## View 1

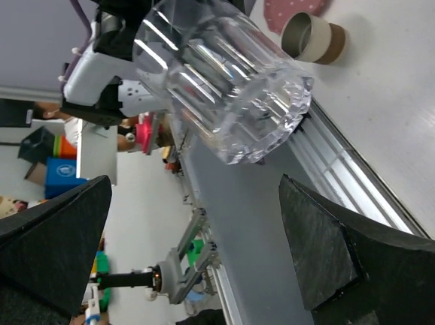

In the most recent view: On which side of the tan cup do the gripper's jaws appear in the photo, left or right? left
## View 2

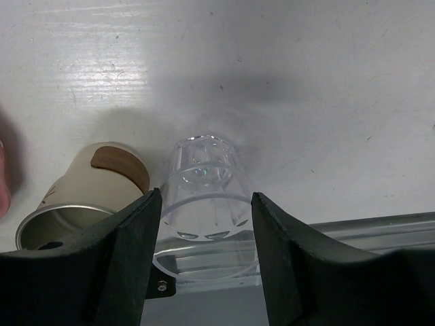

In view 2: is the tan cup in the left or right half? left
